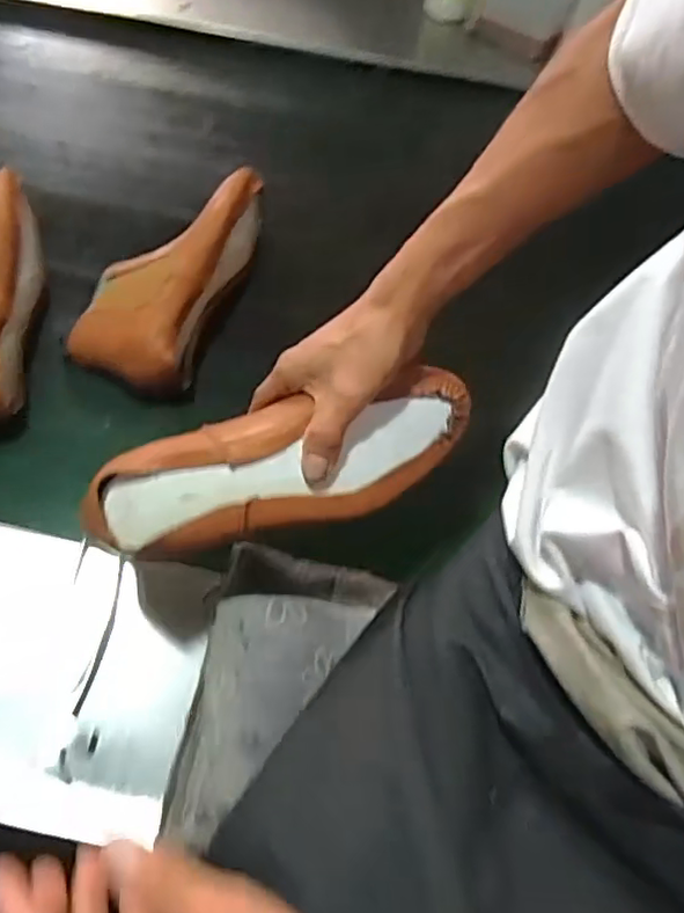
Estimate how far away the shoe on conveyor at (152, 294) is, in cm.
74.6
